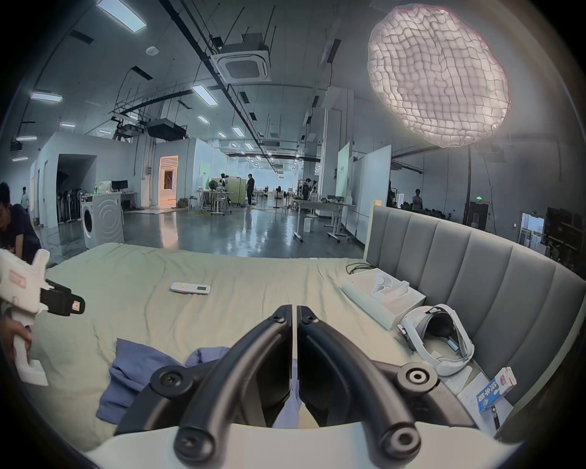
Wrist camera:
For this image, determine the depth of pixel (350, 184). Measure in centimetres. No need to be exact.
I'd say 402 cm.
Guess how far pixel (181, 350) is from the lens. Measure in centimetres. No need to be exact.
About 31 cm.
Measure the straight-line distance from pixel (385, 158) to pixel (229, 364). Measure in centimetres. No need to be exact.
Approximately 303 cm.
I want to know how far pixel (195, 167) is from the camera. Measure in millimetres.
Its depth is about 5921 mm.
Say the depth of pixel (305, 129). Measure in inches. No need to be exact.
I'd say 262 in.
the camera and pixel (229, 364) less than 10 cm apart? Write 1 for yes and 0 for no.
1
